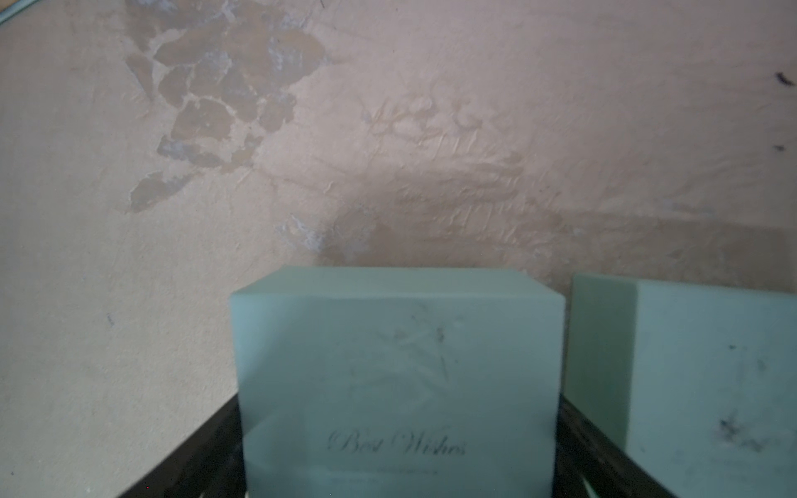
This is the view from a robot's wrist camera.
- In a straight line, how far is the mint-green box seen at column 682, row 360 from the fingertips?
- 9.4 cm
